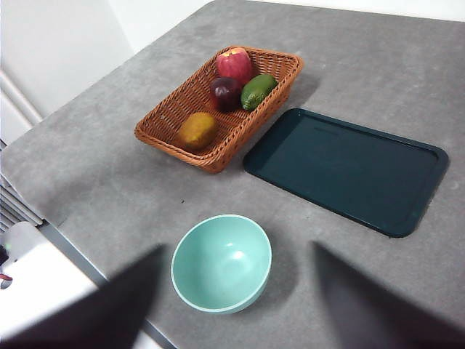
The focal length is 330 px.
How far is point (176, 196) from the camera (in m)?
0.528
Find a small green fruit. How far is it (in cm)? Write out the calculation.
Location: (258, 90)
Opposite edges: (241, 106), (271, 75)
Size in the image = sqrt((271 - 241)^2 + (106 - 75)^2) = 43 px
True size: about 7.6 cm
Distance from the camera = focal length * true size / size in the image = 330 * 7.6 / 43 = 58.3 cm
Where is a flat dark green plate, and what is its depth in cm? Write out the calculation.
Location: (349, 169)
Opposite edges: (269, 128), (431, 200)
Size in the image = sqrt((431 - 269)^2 + (200 - 128)^2) = 177 px
True size: about 26.9 cm
Distance from the camera = focal length * true size / size in the image = 330 * 26.9 / 177 = 50.2 cm
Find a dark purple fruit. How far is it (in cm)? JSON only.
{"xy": [226, 91], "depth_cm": 57.8}
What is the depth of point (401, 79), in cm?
58.7
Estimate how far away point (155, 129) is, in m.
0.589
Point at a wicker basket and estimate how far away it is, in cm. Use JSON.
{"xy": [166, 123], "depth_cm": 60.0}
